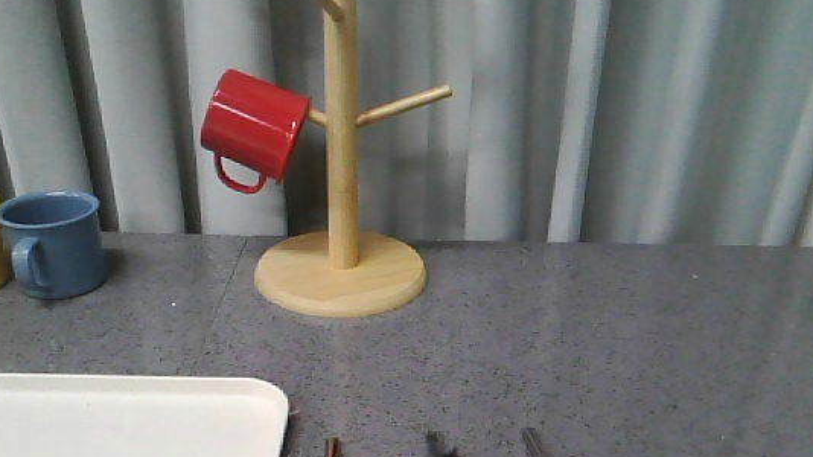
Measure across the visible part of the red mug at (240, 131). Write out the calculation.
Physical size ≈ 7.2 cm
Endpoints: (204, 117), (293, 151)
Size in the image = √((293 − 204)² + (151 − 117)²) = 95 px
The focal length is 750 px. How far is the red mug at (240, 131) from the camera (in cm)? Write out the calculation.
Depth = focal length × physical size / size in the image = 750 × 7.2 / 95 = 56.8 cm
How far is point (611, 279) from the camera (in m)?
0.68
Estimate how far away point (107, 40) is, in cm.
64.2
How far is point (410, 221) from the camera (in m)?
0.75
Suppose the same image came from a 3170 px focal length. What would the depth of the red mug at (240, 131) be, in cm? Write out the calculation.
Depth = focal length × physical size / size in the image = 3170 × 7.2 / 95 = 240.3 cm
